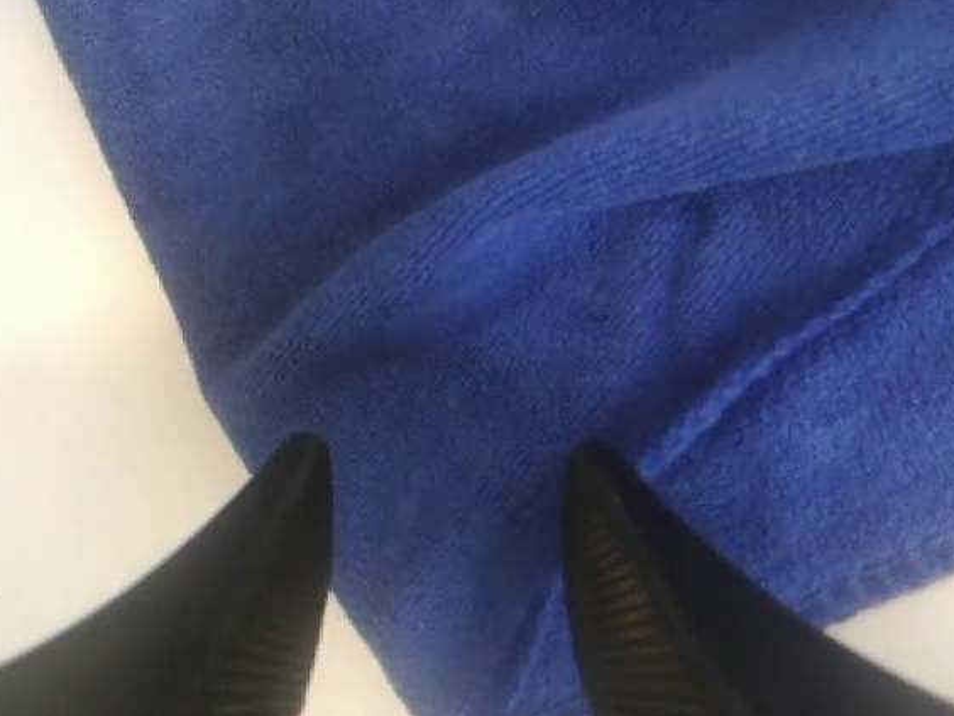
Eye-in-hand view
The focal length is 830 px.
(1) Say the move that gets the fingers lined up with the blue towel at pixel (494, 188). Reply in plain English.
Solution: Needs 0.8 cm right and 4.3 cm up to point at the blue towel.
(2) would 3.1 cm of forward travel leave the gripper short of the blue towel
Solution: no
